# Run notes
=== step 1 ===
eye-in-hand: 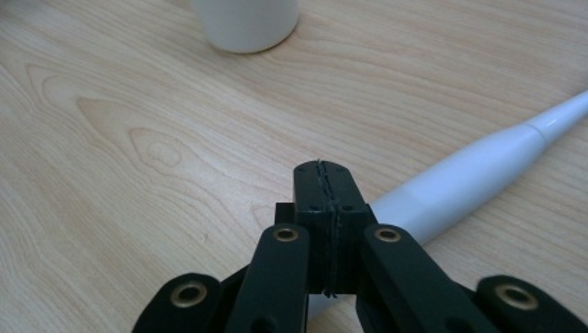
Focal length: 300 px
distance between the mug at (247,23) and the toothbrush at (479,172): 6 in
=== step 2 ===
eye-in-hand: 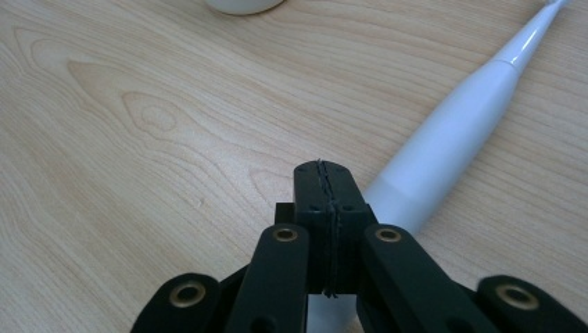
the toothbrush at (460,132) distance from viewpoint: 5 in
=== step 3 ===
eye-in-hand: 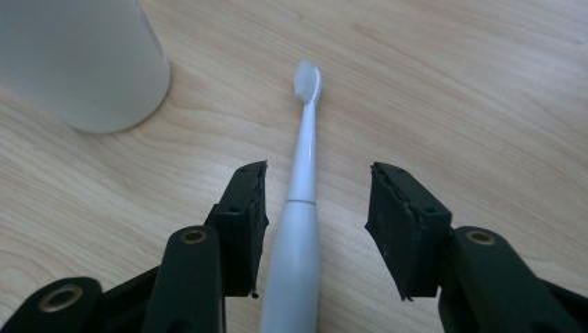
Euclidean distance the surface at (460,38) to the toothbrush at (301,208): 6 in
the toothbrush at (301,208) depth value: 6 in
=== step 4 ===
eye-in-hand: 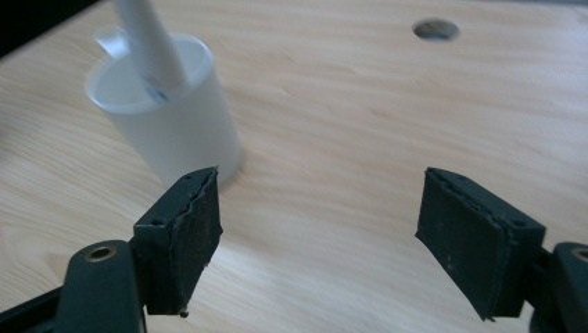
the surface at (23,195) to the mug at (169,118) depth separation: 4 in
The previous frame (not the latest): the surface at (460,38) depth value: 8 in
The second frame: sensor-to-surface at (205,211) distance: 5 in
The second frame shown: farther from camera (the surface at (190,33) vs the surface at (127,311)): the surface at (190,33)
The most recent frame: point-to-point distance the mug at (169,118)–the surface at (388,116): 7 in
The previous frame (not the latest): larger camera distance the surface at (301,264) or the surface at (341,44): the surface at (341,44)
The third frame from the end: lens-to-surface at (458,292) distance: 2 in
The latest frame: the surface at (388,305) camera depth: 7 in
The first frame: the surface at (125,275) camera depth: 6 in
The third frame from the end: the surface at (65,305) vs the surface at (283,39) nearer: the surface at (65,305)
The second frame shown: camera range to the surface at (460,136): 5 in
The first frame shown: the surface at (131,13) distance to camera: 10 in
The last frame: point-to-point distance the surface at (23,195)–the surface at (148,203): 5 in
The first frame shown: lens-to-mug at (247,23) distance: 7 in
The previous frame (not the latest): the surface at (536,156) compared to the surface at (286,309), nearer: the surface at (286,309)
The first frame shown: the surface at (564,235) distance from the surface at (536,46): 5 in
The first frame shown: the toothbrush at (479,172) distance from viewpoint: 5 in
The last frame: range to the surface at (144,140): 7 in
